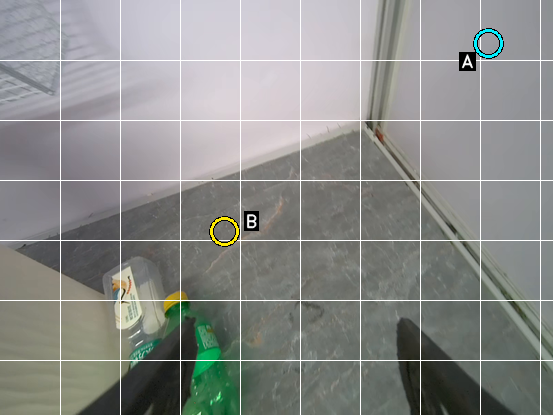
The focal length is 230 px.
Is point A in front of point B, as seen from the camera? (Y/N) Y
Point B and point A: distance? 43 cm or so.
